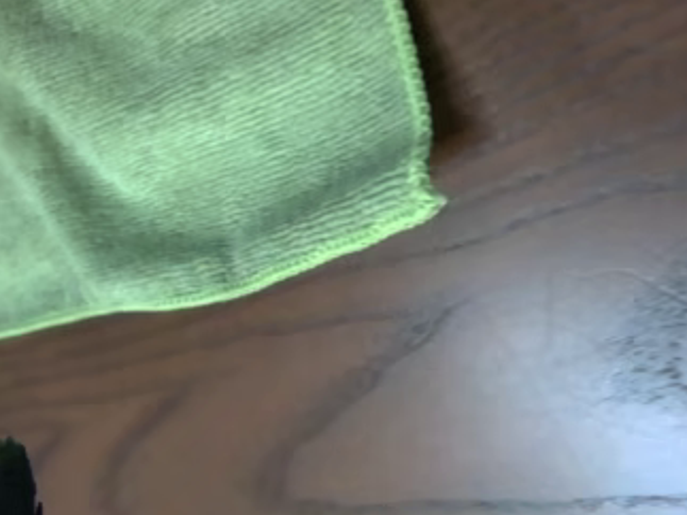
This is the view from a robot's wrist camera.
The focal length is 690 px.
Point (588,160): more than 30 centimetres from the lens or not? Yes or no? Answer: no
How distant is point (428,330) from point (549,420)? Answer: 3.9 centimetres
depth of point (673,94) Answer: 14.2 centimetres
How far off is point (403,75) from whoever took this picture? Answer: 16.3 centimetres
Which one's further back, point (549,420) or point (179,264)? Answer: point (179,264)
